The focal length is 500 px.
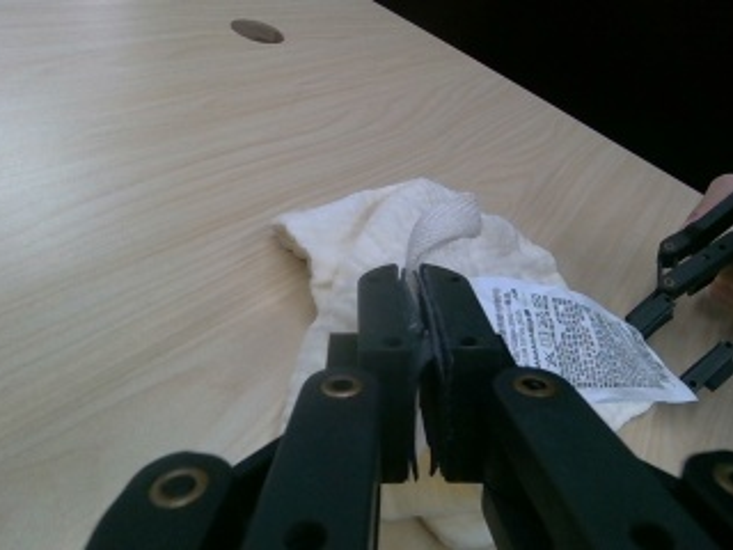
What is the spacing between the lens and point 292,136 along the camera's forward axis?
34.8 cm

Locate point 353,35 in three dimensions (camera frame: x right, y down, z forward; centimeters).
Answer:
(-1.4, -25.7, 53.1)

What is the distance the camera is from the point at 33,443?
0.163 meters

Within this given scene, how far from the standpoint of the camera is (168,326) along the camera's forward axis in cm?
21.0

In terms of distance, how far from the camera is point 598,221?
401 millimetres

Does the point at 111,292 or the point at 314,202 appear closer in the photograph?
the point at 111,292

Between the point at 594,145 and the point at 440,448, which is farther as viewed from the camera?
the point at 594,145

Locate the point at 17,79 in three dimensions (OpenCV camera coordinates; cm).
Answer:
(-21.2, -11.9, 29.8)

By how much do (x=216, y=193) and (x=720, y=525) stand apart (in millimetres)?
269

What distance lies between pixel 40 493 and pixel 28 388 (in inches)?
1.54

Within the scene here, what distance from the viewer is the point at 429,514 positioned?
178 millimetres

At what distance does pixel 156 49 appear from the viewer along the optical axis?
37.7cm

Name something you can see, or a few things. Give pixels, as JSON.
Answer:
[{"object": "printed label", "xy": [580, 340]}]

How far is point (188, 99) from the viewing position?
1.120 ft

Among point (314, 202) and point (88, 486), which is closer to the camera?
point (88, 486)

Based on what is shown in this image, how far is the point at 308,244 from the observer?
9.63 inches

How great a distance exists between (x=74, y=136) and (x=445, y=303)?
10.67 inches

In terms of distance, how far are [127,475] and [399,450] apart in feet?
0.424
